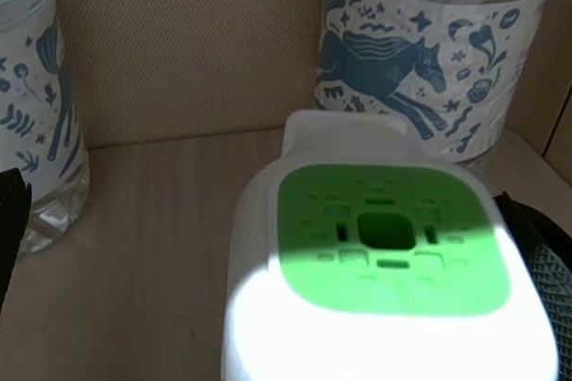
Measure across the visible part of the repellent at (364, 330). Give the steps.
True span ≈ 4.6 cm
Edge pixels: (225, 318), (557, 347)
Span in pixels = √((557 − 225)² + (347 − 318)²) = 333 px
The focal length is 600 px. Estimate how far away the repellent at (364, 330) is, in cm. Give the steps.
Depth = focal length × true span / span in pixels = 600 × 4.6 / 333 = 8.3 cm
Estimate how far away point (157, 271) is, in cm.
20.2
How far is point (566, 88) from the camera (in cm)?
22.3
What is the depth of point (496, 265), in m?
0.09
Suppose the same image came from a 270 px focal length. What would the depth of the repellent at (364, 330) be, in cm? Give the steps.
Depth = focal length × true span / span in pixels = 270 × 4.6 / 333 = 3.7 cm
